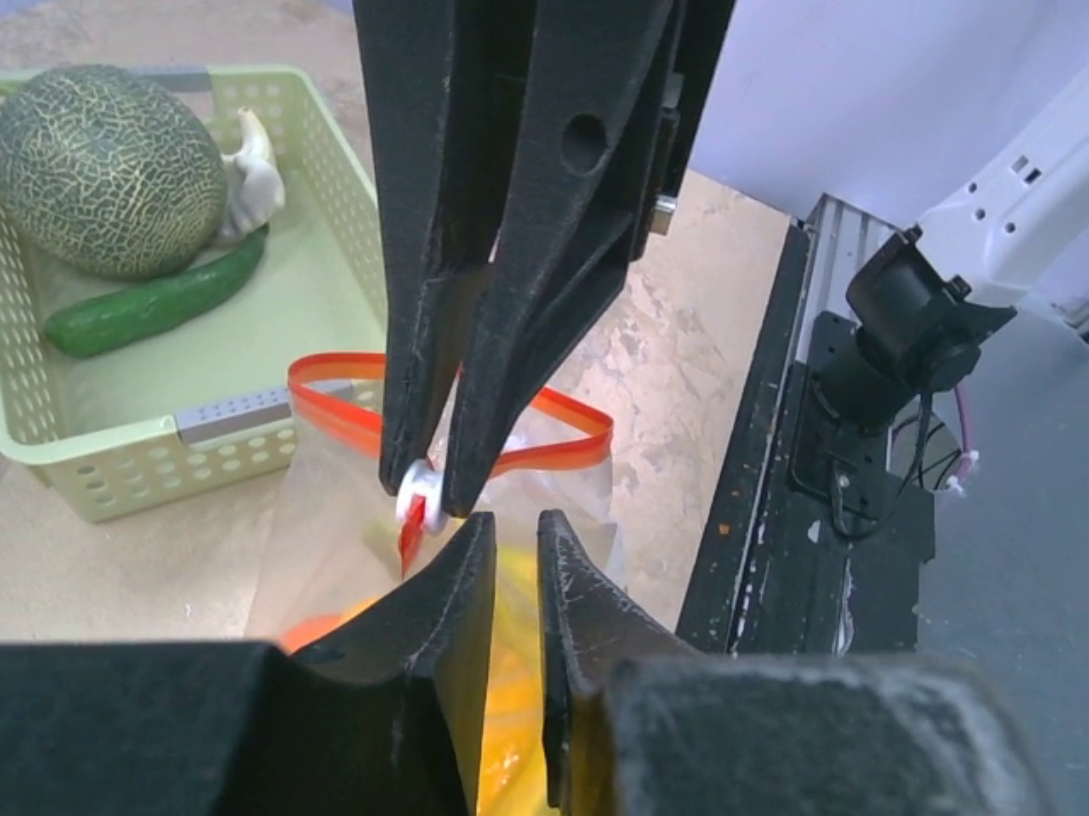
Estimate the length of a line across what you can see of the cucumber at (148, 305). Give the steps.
Physical size ≈ 13.0 cm
Endpoints: (54, 345), (259, 260)
Size in the image = √((259 - 54)² + (345 - 260)²) = 222 px
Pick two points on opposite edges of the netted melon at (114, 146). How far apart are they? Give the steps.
Physical size ≈ 11.6 cm
Endpoints: (114, 67), (114, 277)
Size in the image = 277 - 67 = 210 px
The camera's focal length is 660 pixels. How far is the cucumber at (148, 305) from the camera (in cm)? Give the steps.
Depth = focal length × physical size / size in the image = 660 × 13.0 / 222 = 38.6 cm
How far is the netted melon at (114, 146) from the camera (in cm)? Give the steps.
Depth = focal length × physical size / size in the image = 660 × 11.6 / 210 = 36.5 cm
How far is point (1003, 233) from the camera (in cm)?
36.2
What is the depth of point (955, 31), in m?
0.56
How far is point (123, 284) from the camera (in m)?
0.41
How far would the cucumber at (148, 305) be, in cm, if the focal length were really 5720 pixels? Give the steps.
Depth = focal length × physical size / size in the image = 5720 × 13.0 / 222 = 335.0 cm
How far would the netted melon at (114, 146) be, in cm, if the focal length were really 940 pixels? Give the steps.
Depth = focal length × physical size / size in the image = 940 × 11.6 / 210 = 51.9 cm
